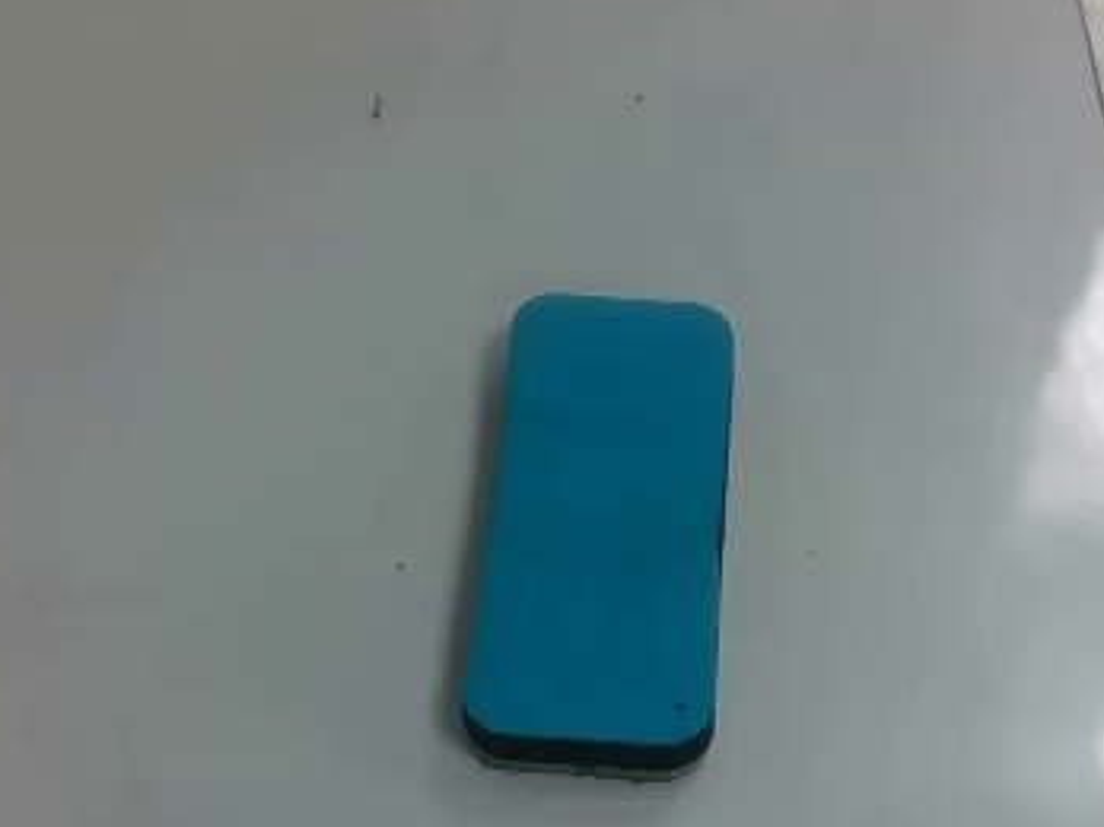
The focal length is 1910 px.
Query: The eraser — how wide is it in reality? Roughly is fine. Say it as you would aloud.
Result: Forty-nine millimetres.
